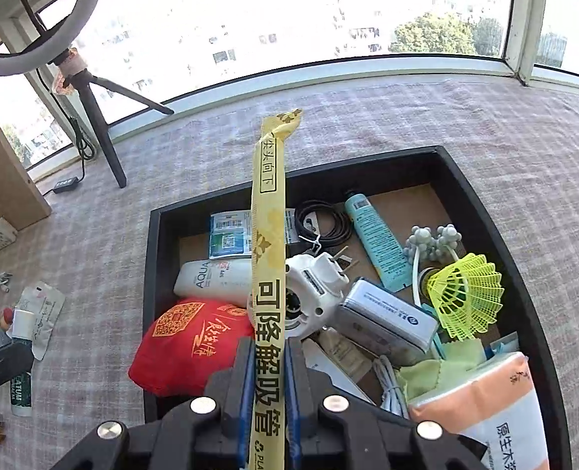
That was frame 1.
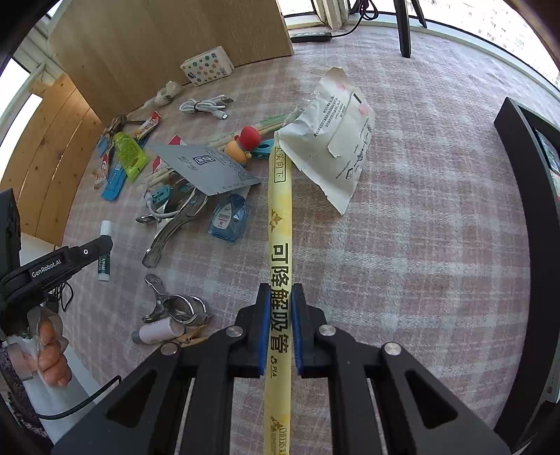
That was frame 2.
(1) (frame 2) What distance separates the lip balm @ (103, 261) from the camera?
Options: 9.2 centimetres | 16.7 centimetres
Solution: 16.7 centimetres
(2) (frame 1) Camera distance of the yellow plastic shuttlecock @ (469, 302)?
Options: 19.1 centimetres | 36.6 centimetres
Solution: 19.1 centimetres
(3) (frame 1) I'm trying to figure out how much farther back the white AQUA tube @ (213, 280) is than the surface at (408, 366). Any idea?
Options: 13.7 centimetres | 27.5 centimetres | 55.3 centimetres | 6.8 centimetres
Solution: 6.8 centimetres
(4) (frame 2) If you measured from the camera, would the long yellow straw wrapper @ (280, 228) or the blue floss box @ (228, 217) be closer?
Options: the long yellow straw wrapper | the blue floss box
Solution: the long yellow straw wrapper
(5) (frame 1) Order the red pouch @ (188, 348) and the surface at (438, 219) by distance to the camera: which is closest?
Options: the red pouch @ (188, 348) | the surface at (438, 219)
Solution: the red pouch @ (188, 348)
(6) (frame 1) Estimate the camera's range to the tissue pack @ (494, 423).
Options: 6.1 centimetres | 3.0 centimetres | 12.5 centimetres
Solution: 12.5 centimetres
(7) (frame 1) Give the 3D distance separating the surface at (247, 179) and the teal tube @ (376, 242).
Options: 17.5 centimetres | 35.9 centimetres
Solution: 17.5 centimetres
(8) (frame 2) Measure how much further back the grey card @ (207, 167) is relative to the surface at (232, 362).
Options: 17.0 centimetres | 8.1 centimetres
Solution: 8.1 centimetres
